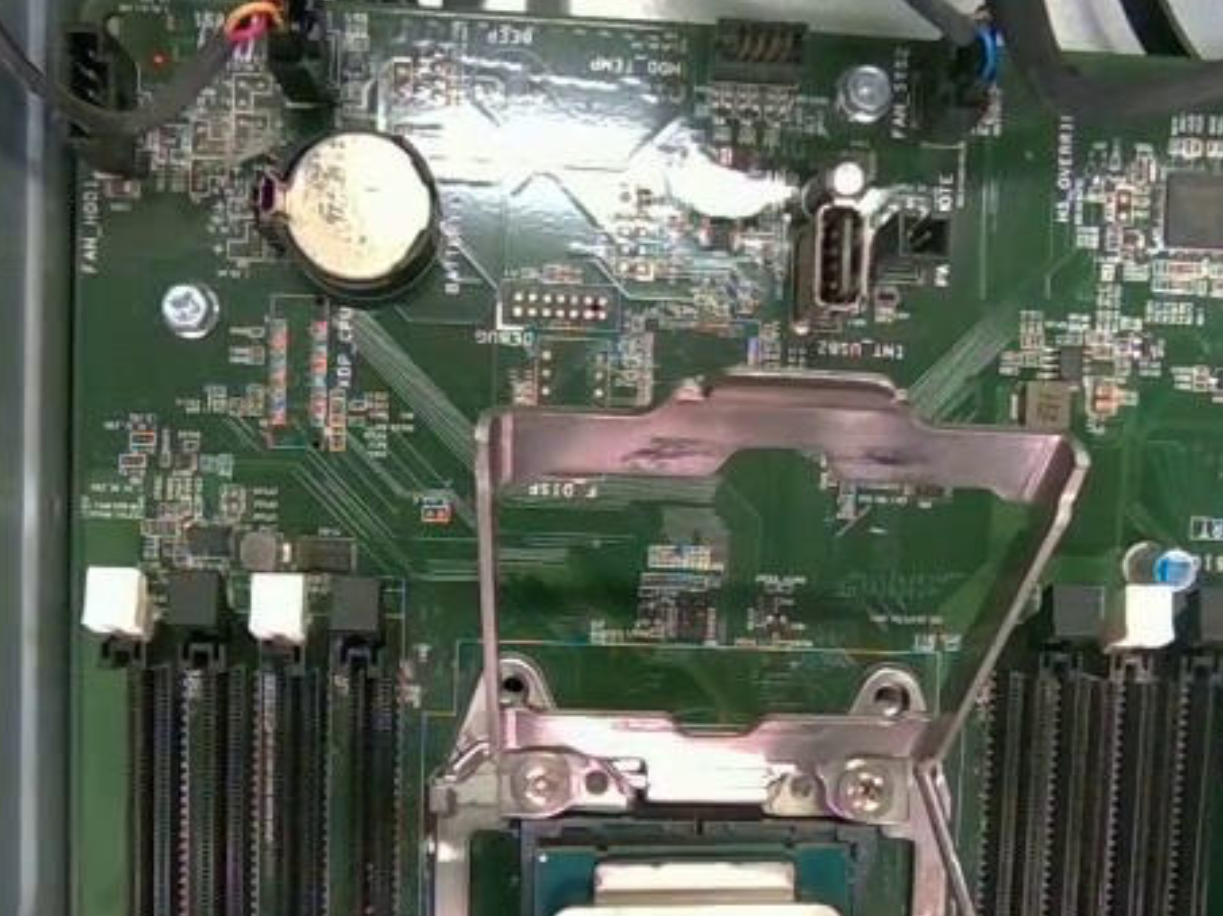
Q1. If you spun the picture half a turn, which of the open socket or the coin battery at column 363, row 212 would sit higher in the frame?
A1. the open socket

Q2. If this photo is mirrored horizontally, which side of the coin battery at column 363, row 212 will the open socket be on, right or left?
A2. left

Q3. If a vertical line is drawn on the image halfway between the open socket and the coin battery at column 363, row 212, is the open socket to its left or right?
A3. right

